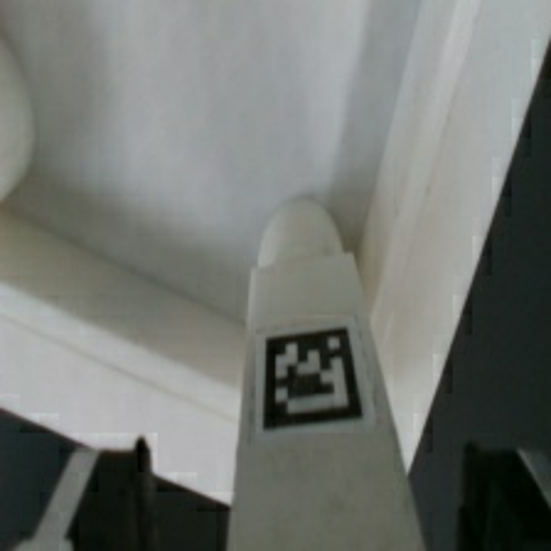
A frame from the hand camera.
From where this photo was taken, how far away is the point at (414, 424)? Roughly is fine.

approx. 13 cm

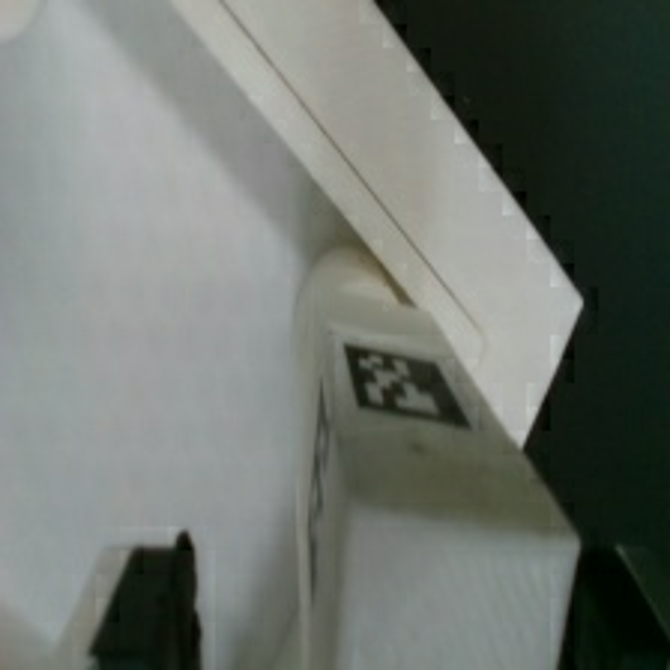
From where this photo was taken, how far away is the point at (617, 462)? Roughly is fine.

approx. 18 cm

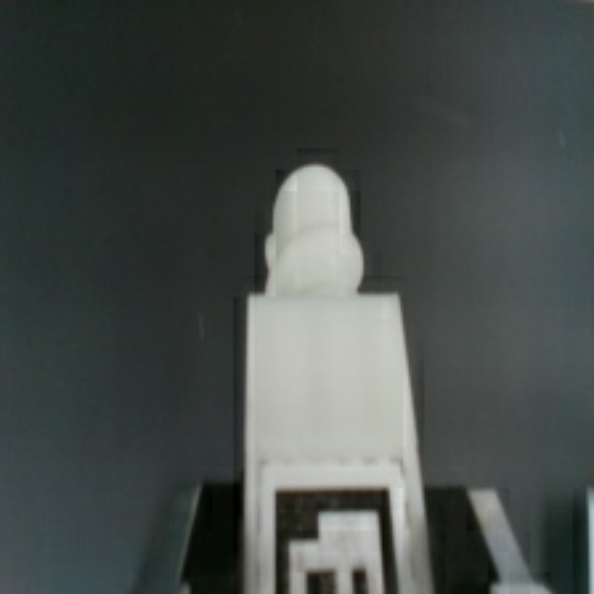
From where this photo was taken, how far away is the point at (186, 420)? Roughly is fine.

approx. 17 cm

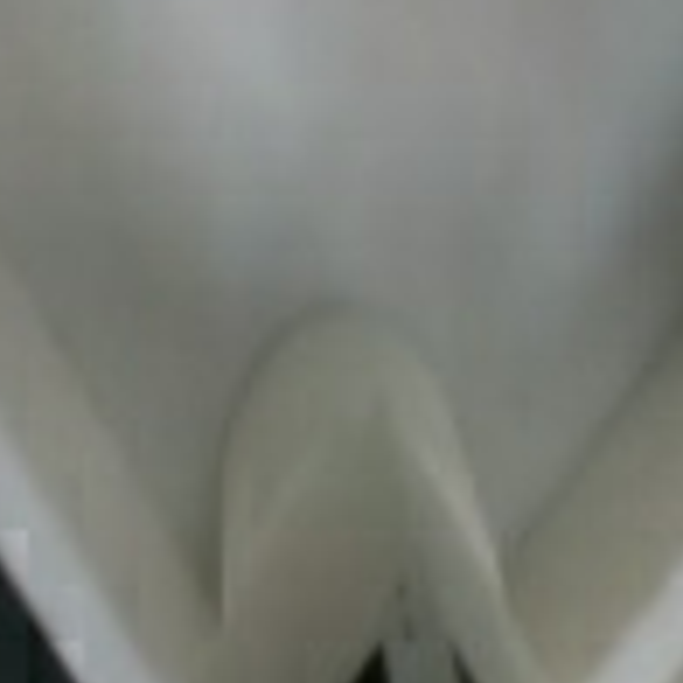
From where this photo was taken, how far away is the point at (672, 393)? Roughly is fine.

approx. 15 cm

